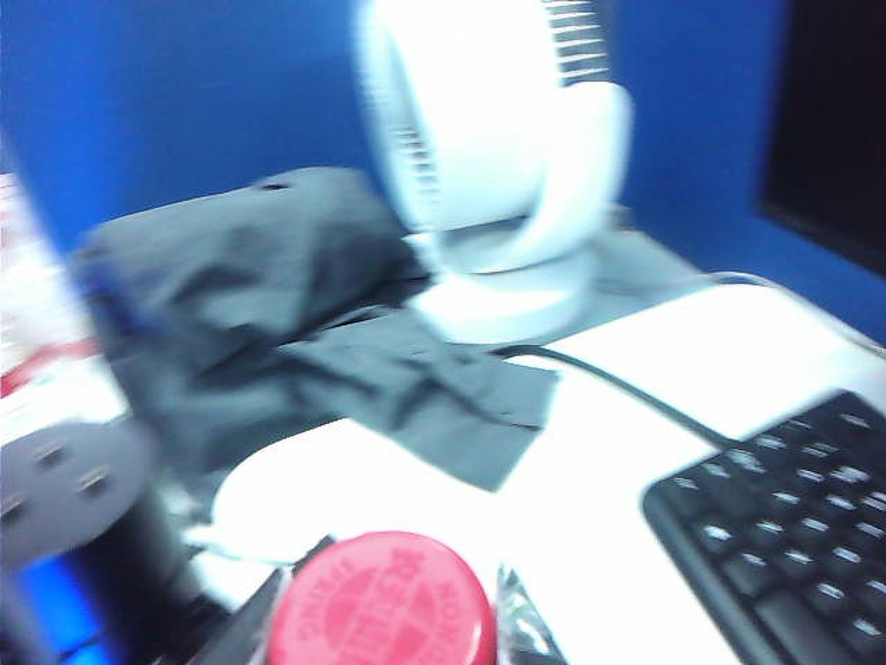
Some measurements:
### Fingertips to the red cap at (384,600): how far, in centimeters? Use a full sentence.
The distance separating the red cap at (384,600) from the fingertips is 1.0 cm.

